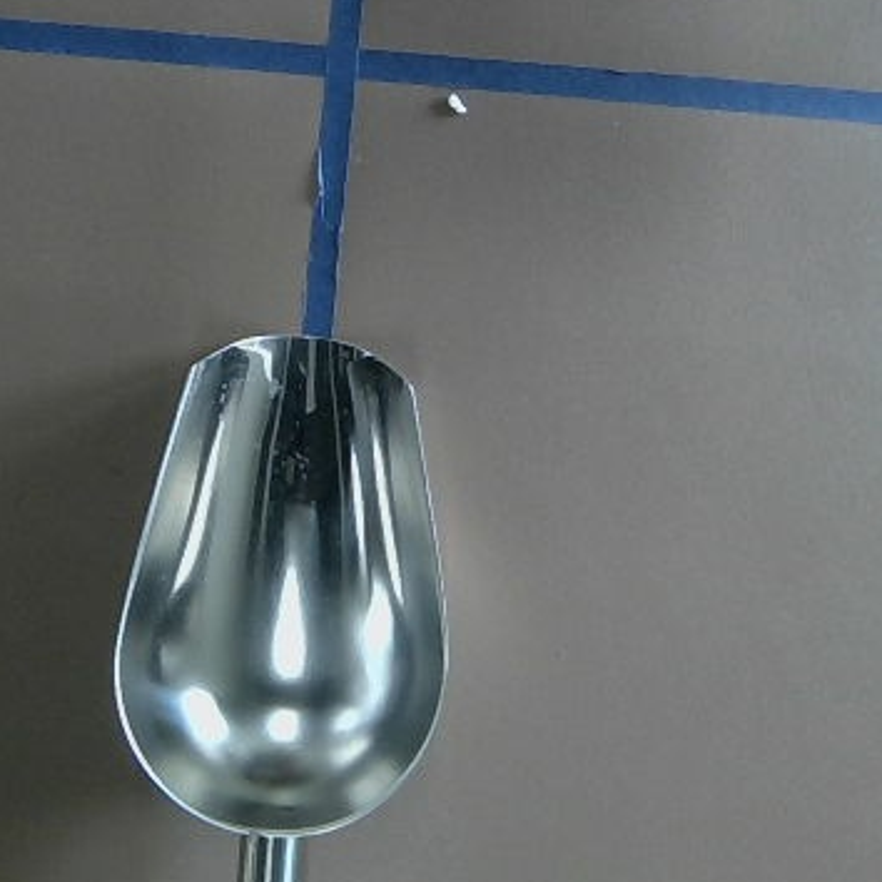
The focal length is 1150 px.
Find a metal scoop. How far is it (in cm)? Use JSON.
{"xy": [285, 641], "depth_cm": 35.1}
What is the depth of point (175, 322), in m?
0.374
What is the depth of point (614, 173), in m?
0.372
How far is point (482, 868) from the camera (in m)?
0.378
